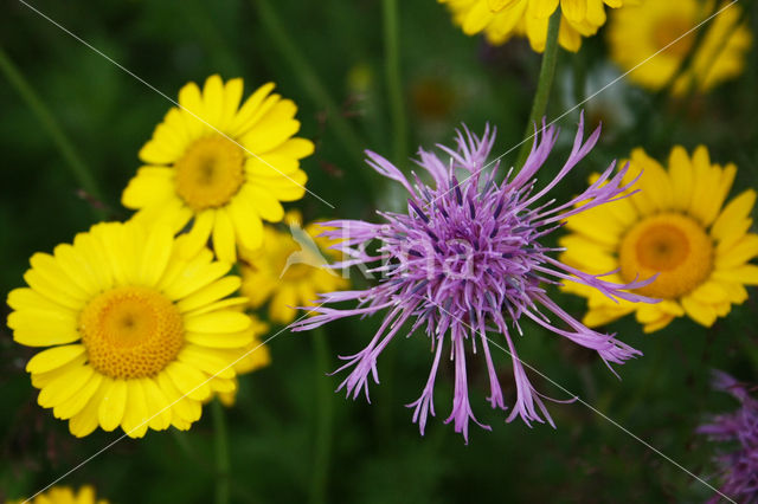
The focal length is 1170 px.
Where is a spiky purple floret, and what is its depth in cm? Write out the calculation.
Position in the image: (473, 267)
Edge pixels: (341, 385), (597, 136)
Size in pixels = sqrt((597 - 341)^2 + (385 - 136)^2) = 357 px
Physical size: about 5.2 cm
Distance from the camera = focal length * physical size / size in pixels = 1170 * 5.2 / 357 = 17.0 cm
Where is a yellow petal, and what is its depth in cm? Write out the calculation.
Position in the image: (219, 338)
Edge pixels: (185, 338), (251, 338)
Size in pixels = 251 - 185 = 66 px
Physical size: about 1.0 cm
Distance from the camera = focal length * physical size / size in pixels = 1170 * 1.0 / 66 = 17.7 cm
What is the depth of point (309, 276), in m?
0.23
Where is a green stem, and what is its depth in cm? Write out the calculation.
Position in the image: (541, 85)
Edge pixels: (519, 168), (559, 8)
Size in pixels = sqrt((559 - 519)^2 + (168 - 8)^2) = 165 px
Physical size: about 2.4 cm
Distance from the camera = focal length * physical size / size in pixels = 1170 * 2.4 / 165 = 17.0 cm
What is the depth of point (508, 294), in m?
0.17
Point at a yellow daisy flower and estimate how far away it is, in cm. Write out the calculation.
Position in the image: (128, 328)
Edge pixels: (10, 318), (251, 340)
Size in pixels = sqrt((251 - 10)^2 + (340 - 318)^2) = 242 px
Physical size: about 3.8 cm
Distance from the camera = focal length * physical size / size in pixels = 1170 * 3.8 / 242 = 18.4 cm
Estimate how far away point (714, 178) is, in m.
0.19
